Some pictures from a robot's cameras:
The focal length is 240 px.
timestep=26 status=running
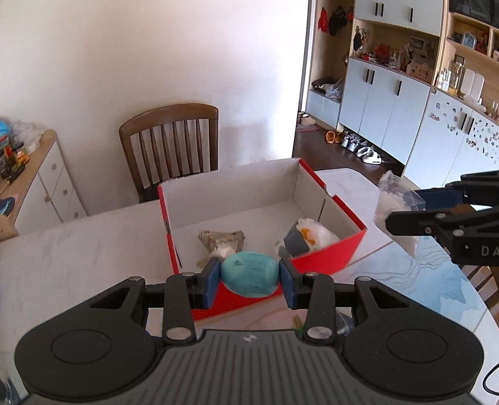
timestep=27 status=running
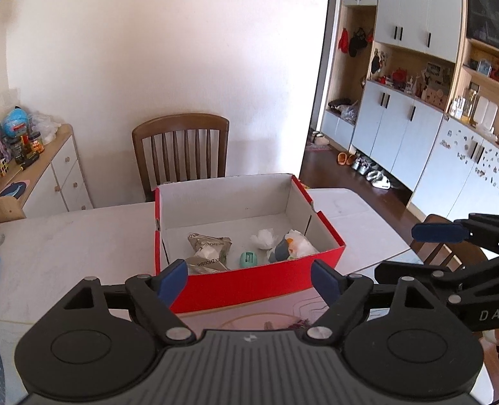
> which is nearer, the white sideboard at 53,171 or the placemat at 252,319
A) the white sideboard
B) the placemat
B)
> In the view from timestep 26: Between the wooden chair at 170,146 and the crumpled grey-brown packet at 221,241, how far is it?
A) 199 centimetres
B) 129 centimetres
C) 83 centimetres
C)
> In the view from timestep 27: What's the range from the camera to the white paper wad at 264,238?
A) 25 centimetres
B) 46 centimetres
B)
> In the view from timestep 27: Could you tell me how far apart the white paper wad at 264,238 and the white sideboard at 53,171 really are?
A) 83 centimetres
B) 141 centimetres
A)
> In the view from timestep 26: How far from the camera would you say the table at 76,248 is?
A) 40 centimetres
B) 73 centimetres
A)
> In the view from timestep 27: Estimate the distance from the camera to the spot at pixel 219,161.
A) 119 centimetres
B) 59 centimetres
A)
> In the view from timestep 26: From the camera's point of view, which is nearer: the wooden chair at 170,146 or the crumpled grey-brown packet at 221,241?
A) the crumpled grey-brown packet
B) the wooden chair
A)
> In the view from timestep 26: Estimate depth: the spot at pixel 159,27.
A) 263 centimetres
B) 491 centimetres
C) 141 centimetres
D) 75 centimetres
D)
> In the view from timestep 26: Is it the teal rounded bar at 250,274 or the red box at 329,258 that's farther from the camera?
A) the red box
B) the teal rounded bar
A)
